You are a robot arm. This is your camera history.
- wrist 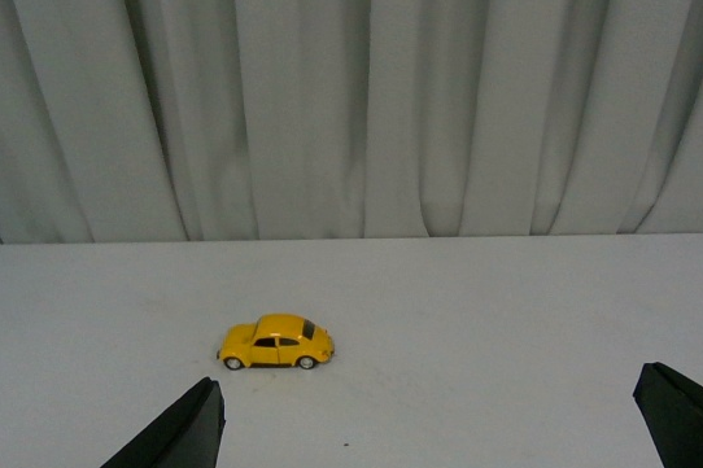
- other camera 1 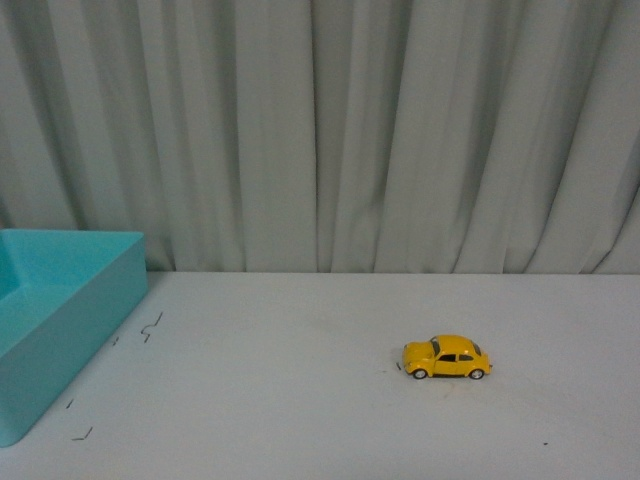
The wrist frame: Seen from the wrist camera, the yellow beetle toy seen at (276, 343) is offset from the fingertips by 8.7 centimeters left.
